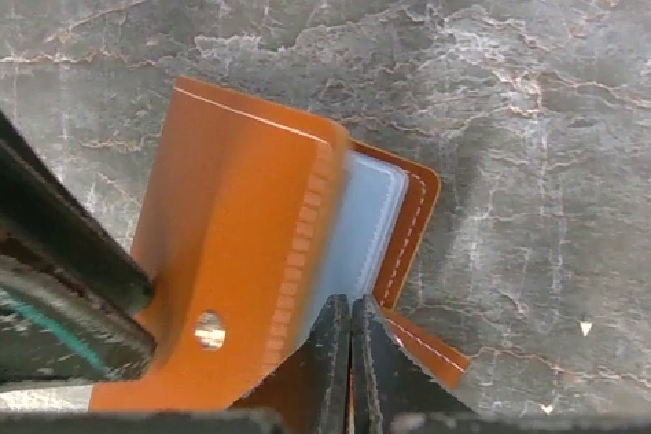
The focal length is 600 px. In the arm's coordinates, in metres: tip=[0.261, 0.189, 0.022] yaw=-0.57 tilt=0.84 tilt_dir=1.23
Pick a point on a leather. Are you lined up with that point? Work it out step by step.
Leather: pixel (246, 186)
Spot straight below the gripper: (366, 295)
Gap right in the image ≈ -0.018 m
Gap up in the image ≈ 0.030 m
Image right, in the arm's axes = (cos(yaw), sin(yaw)) = (cos(-0.57), sin(-0.57)) = (0.842, -0.540)
Image up, in the arm's axes = (-sin(yaw), cos(yaw)) = (0.540, 0.842)
Move = gap right · image right + gap up · image up = -0.018 · (0.842, -0.540) + 0.030 · (0.540, 0.842) = (0.001, 0.035) m
New position = tip + move = (0.261, 0.189) + (0.001, 0.035) = (0.262, 0.224) m
Distance to move = √(0.001² + 0.035²) = 0.035 m
Lined up (within 0.02 m)? 0.035 ≥ 0.02, so no
